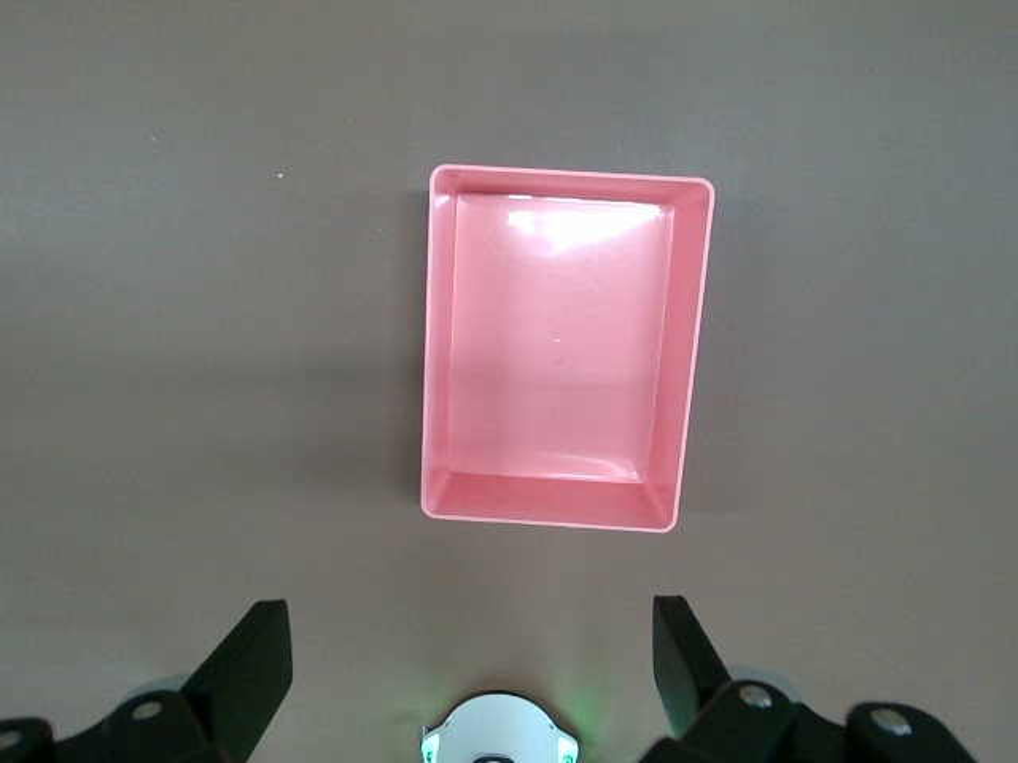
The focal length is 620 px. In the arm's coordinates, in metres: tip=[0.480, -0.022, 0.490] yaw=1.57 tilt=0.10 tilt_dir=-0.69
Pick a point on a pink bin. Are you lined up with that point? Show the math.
Pink bin: at (689, 342)
Spot straight below the gripper: (526, 351)
Error right in the picture ≈ 0.150 m
Error up in the picture ≈ 0.018 m
Picture right, in the arm's axes = (cos(yaw), sin(yaw)) = (cos(1.57), sin(1.57)) = (0.001, 1.000)
Picture up, in the arm's axes = (-sin(yaw), cos(yaw)) = (-1.000, 0.001)
Move = error right × picture right + error up × picture up = 0.150 × (0.001, 1.000) + 0.018 × (-1.000, 0.001) = (-0.018, 0.150) m
New position = tip + move = (0.480, -0.022) + (-0.018, 0.150) = (0.462, 0.128) m
Distance to move = √((-0.018)² + 0.150²) = 0.151 m
Lined up (within 0.02 m)? 0.151 ≥ 0.02, so no
